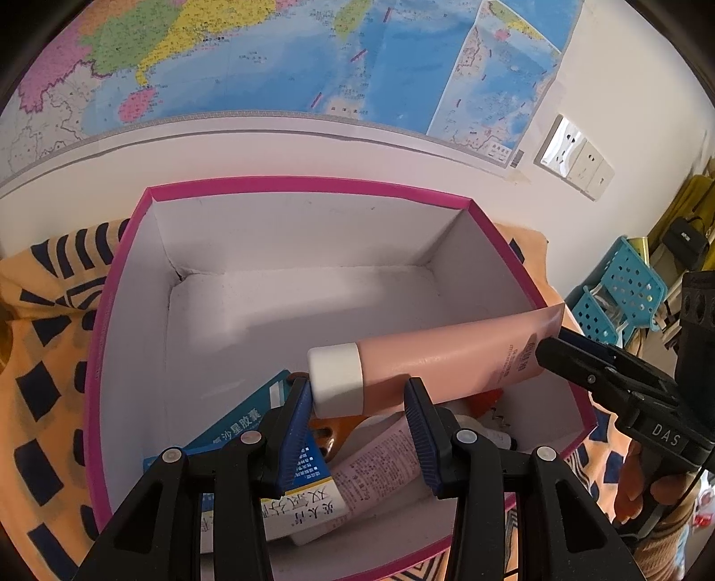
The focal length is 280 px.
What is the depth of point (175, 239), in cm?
19.7
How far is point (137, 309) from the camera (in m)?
0.14
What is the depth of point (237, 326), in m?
0.22
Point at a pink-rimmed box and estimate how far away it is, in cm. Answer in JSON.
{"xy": [229, 277], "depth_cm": 24.4}
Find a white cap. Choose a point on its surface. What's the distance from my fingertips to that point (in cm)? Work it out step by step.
Where the fingertips would meet: pixel (357, 384), depth ≈ 13.1 cm
White cap: pixel (334, 368), depth ≈ 11.3 cm
Ahead = object depth − fingertip depth = 11.3 − 13.1 = -1.8 cm
Right of the fingertips ≈ -1.0 cm
Down from the fingertips ≈ -1.2 cm
Total distance = √(ahead² + right² + down²) = √((-1.8)² + (-1.0)² + (-1.2)²) = 2.4 cm
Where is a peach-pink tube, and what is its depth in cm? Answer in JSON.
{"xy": [361, 378], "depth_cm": 11.3}
